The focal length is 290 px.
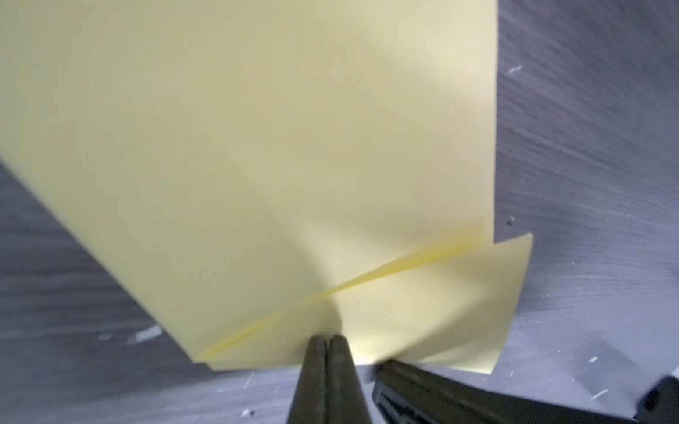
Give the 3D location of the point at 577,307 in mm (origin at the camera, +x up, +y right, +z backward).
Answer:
(-50, 136, -182)

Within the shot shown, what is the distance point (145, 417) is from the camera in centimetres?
8.2

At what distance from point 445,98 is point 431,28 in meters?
0.02

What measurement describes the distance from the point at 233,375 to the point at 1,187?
70 millimetres

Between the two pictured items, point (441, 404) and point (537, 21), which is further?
point (441, 404)

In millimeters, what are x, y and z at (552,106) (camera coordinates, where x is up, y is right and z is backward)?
(31, 66, -93)

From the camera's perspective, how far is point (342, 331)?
10.0 cm

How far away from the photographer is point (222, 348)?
0.268ft

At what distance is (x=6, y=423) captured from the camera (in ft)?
0.21

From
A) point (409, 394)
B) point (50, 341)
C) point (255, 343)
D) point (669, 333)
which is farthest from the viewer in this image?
point (669, 333)

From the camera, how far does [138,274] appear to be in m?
0.06

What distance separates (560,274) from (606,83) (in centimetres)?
8.8

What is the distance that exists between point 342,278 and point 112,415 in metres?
0.07

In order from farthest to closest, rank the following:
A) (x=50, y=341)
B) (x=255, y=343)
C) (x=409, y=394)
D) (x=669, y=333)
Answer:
1. (x=669, y=333)
2. (x=409, y=394)
3. (x=255, y=343)
4. (x=50, y=341)

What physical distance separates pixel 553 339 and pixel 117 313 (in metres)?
0.22

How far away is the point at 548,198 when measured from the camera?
117mm

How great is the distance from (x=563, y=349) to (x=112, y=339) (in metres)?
0.25

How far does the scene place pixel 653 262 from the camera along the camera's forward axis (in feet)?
0.67

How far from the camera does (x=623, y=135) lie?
0.12m

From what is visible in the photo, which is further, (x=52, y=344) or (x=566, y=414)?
(x=566, y=414)

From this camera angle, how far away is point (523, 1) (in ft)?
0.23

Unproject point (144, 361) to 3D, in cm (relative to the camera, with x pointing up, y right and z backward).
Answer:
(-3.5, -4.9, -7.4)

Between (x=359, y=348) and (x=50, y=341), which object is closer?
(x=50, y=341)
